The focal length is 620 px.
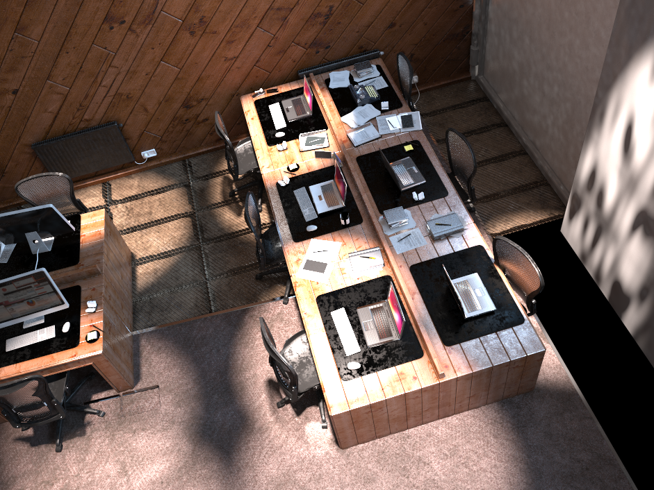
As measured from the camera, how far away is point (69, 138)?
23.2 feet

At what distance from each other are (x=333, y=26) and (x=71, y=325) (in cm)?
425

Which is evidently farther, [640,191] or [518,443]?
[518,443]

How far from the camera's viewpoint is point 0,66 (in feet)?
20.8

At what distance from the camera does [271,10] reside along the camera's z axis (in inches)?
261

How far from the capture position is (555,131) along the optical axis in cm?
639

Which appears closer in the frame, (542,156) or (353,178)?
(353,178)

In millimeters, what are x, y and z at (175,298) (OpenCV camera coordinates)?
(-1589, 565, 6451)

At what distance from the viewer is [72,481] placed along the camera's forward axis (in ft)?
17.6

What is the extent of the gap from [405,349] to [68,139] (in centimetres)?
468

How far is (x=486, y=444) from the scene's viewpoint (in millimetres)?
5109

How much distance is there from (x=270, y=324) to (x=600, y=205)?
3.21m

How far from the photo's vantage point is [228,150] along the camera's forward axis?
6582 mm

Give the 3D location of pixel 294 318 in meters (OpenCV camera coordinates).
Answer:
(-0.32, 0.73, 6.09)

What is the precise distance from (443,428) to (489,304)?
1.14 m

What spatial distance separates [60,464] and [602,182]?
5289 mm

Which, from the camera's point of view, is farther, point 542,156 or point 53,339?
point 542,156

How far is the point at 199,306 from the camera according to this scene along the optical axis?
634 centimetres

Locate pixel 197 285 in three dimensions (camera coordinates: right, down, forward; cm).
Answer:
(-137, 43, 652)

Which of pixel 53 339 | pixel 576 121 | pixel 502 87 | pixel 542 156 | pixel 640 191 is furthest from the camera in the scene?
pixel 502 87

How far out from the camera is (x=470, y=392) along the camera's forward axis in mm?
5012

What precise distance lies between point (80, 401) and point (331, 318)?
8.58 ft

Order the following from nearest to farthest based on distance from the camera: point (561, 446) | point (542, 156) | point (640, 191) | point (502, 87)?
point (640, 191) < point (561, 446) < point (542, 156) < point (502, 87)
